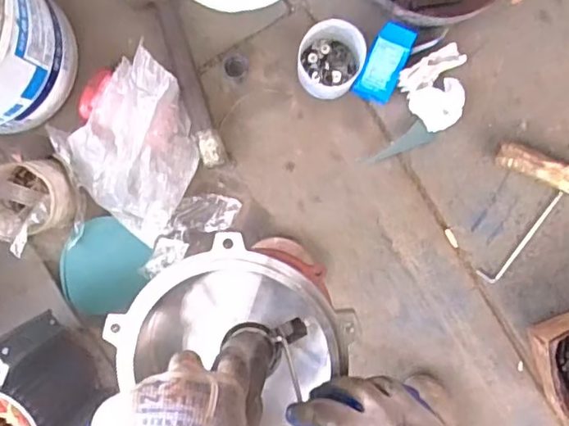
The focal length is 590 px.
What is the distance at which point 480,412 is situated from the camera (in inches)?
36.76

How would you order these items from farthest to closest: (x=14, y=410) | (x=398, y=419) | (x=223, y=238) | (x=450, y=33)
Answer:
1. (x=450, y=33)
2. (x=14, y=410)
3. (x=223, y=238)
4. (x=398, y=419)

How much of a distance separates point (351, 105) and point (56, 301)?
1.897 ft

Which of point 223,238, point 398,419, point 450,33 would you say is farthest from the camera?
point 450,33

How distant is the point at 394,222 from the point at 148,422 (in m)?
0.664

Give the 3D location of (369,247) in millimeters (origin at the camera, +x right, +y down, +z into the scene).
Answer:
(137, 56, 949)

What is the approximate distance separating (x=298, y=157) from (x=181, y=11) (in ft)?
0.970

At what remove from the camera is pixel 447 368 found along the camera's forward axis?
0.936 m

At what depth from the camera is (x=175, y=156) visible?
90.1 centimetres

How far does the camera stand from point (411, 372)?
0.941 m

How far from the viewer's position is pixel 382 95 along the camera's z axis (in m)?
0.886

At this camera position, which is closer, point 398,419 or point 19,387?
point 398,419

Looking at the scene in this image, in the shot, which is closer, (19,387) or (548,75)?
(19,387)

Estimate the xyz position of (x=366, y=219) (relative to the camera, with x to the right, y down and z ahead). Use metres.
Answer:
(0.132, 0.010, 0.949)

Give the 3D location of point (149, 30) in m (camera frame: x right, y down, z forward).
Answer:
(-0.214, -0.290, 0.936)

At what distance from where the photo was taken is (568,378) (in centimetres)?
92.3

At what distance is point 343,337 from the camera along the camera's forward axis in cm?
49.8

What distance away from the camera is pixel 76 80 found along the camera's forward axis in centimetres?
97.2

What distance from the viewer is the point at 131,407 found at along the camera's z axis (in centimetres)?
35.7

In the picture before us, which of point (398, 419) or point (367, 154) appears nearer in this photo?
point (398, 419)

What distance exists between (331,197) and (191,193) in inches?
8.87

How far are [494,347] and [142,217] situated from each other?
59.7 centimetres

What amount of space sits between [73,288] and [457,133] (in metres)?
0.671
